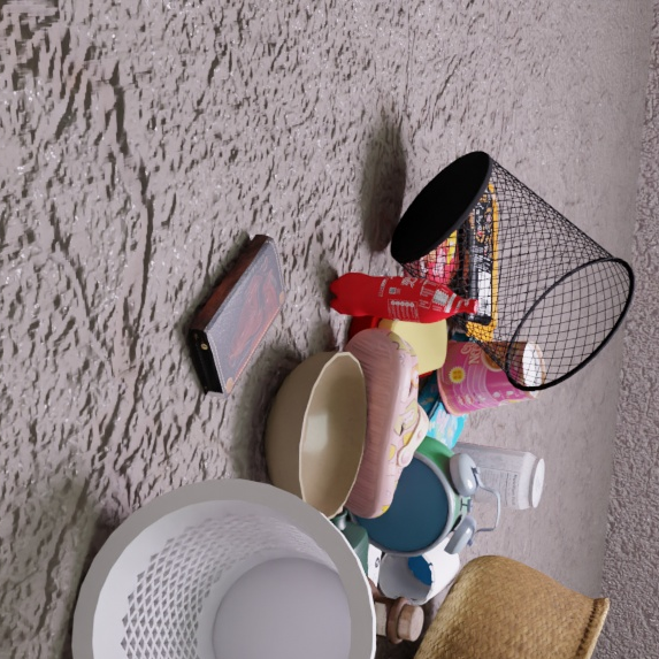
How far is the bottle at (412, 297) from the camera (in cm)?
98.8
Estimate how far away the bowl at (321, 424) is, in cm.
94.0
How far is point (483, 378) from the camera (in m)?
1.242
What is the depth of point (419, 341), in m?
1.106
